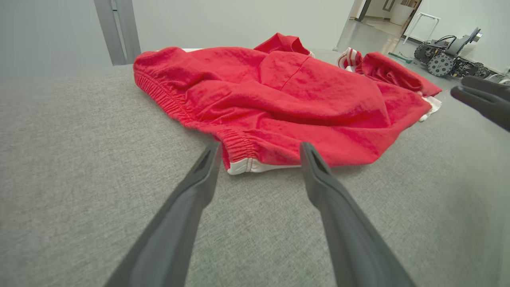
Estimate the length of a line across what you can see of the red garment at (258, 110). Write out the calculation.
Physical span ≈ 28.2 cm
Edge pixels: (164, 110), (427, 110)
Span in pixels = 427 − 164 = 263 px
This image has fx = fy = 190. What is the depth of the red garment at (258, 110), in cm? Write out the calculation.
Depth = focal length × physical span ÷ span in pixels = 190 × 28.2 ÷ 263 = 20.4 cm
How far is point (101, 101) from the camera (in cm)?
20.1
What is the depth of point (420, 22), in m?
2.743
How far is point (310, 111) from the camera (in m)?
0.192
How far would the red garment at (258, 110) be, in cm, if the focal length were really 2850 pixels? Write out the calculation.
Depth = focal length × physical span ÷ span in pixels = 2850 × 28.2 ÷ 263 = 305.6 cm
